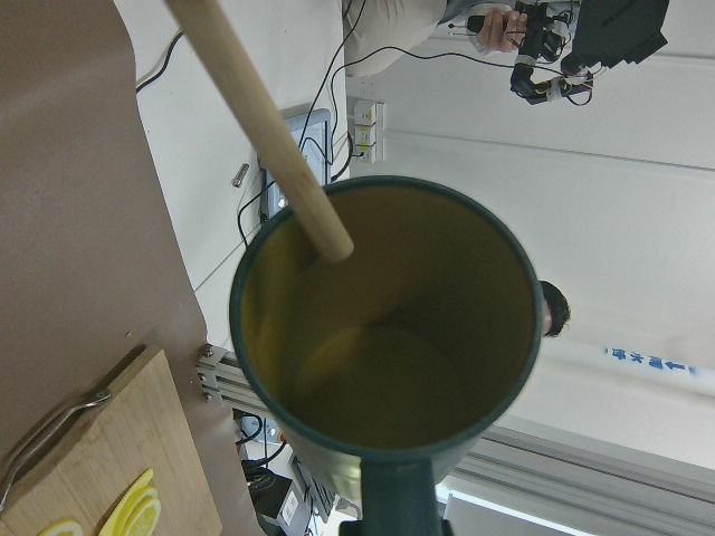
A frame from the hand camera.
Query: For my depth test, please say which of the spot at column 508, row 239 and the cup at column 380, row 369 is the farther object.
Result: the cup at column 380, row 369
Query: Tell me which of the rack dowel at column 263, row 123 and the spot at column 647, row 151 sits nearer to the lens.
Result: the rack dowel at column 263, row 123
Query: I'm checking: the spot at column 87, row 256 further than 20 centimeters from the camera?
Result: yep
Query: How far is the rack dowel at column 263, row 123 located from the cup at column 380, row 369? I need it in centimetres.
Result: 9.8 centimeters
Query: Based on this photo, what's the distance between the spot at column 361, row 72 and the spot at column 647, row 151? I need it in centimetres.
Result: 159.6 centimeters
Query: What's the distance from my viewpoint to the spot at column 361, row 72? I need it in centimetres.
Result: 111.4 centimeters
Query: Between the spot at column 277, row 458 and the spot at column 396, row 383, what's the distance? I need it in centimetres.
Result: 98.9 centimeters
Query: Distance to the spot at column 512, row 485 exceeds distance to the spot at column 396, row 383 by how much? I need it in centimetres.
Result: 30.2 centimeters
